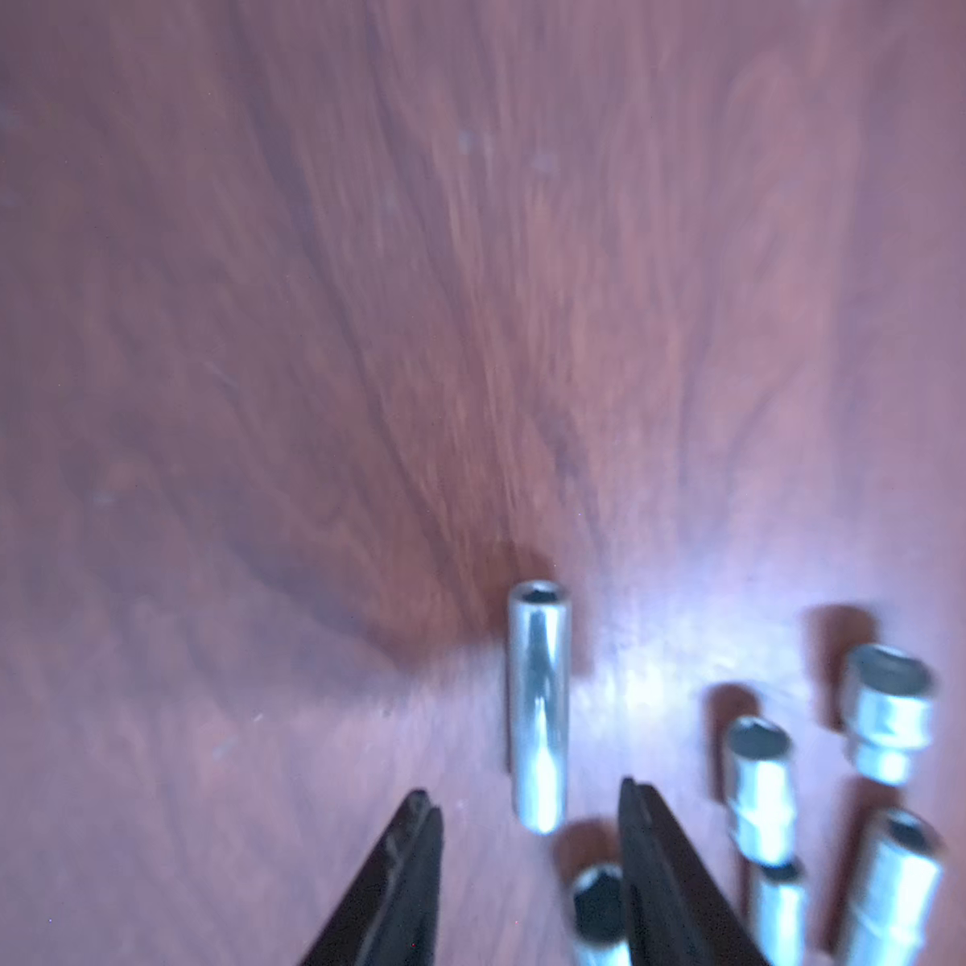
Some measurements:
Find the true width of the long socket. Use millimeters. Tell me briefly.
=> Approximately 12 millimeters.
Determine the length of the long socket. Use millimeters. Tell me briefly.
=> Around 51 millimeters, longest side.
